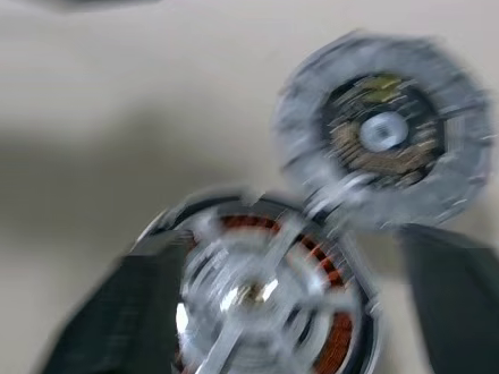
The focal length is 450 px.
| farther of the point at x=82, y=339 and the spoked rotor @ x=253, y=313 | spoked rotor @ x=253, y=313 |
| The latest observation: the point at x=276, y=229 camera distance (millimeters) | 178 |
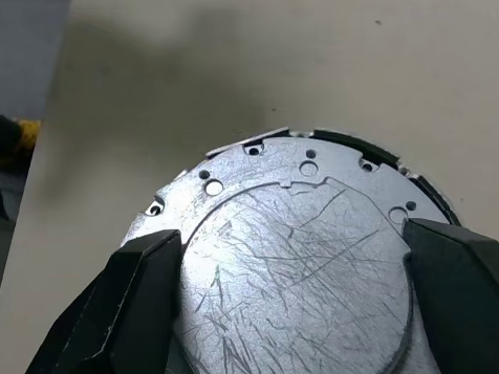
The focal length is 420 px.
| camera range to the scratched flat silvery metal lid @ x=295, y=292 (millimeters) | 92 |
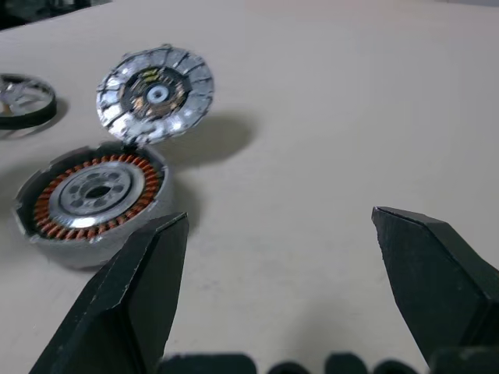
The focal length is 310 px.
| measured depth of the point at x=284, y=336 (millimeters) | 147 |
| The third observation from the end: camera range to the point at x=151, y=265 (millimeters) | 80 |
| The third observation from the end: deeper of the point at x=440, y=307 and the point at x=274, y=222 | point at x=274, y=222 |
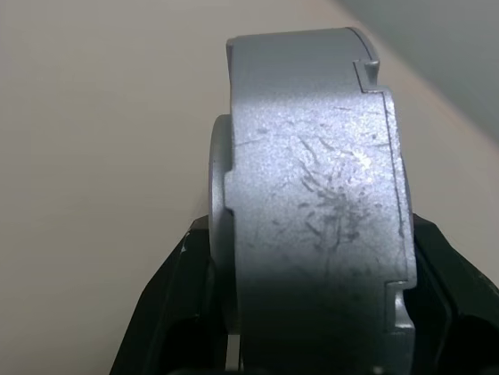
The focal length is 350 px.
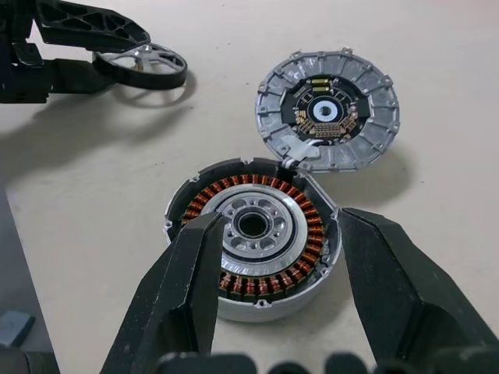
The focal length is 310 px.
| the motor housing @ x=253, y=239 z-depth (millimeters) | 163 |
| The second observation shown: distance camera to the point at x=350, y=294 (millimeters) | 91 |
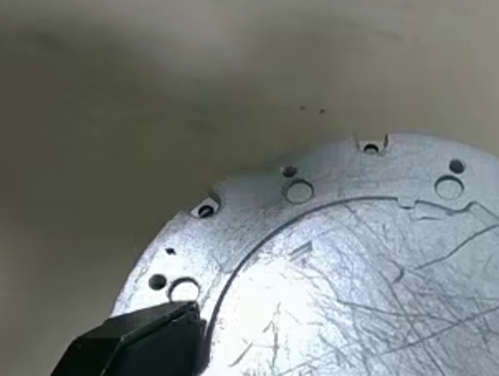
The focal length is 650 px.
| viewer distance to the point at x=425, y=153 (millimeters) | 109 |
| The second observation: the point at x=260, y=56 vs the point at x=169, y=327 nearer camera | point at x=169, y=327 |
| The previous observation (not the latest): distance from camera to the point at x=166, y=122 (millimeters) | 257 |
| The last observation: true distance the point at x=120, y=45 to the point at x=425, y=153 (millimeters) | 103 |
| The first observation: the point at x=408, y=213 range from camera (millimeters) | 180 |
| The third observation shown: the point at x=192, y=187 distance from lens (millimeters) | 227 |
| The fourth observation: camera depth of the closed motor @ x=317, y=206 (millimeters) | 63 |
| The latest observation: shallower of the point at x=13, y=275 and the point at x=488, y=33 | point at x=13, y=275 |
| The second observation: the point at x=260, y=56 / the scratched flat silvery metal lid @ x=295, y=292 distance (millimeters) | 119 |
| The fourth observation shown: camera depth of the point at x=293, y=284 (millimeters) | 60 |
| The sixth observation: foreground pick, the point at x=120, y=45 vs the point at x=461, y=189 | point at x=461, y=189 |
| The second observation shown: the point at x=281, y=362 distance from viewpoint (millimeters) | 85 |
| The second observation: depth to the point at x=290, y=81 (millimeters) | 173 |
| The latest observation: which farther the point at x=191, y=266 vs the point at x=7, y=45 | point at x=7, y=45 |
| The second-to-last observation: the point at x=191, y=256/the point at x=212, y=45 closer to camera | point at x=191, y=256 |
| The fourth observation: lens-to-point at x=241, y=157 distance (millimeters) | 66 |
